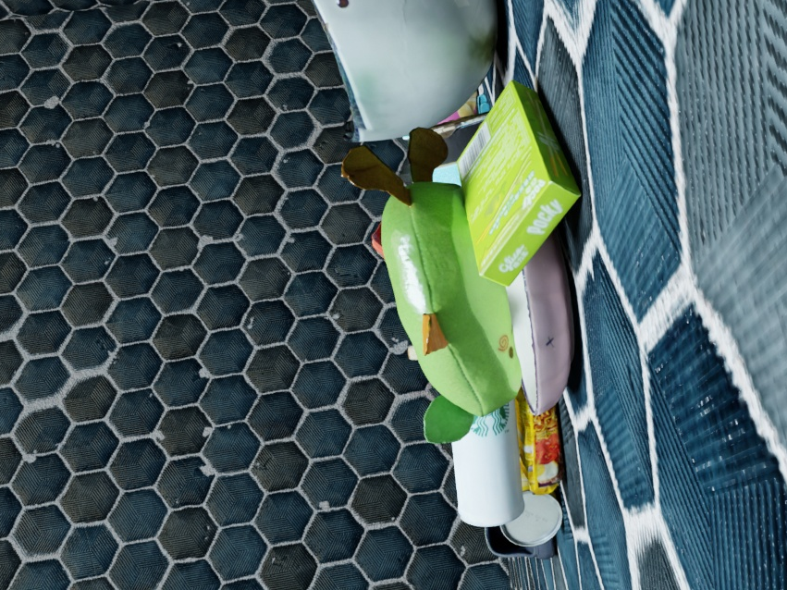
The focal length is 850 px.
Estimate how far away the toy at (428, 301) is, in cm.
67.2
